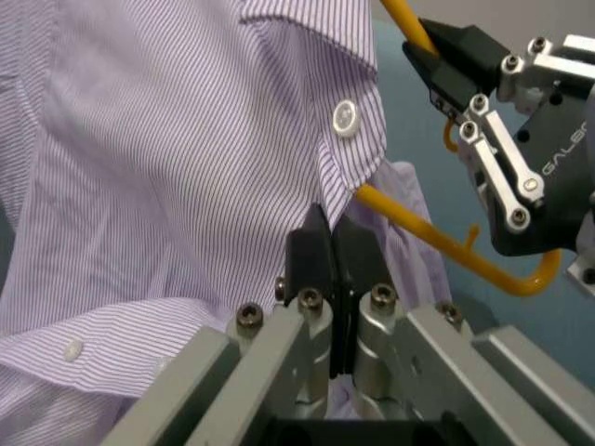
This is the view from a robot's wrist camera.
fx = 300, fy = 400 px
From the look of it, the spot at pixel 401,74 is fifty-three centimetres from the camera.
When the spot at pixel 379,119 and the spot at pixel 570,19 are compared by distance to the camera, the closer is the spot at pixel 379,119.
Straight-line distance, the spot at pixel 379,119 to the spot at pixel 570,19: seventy-one centimetres.
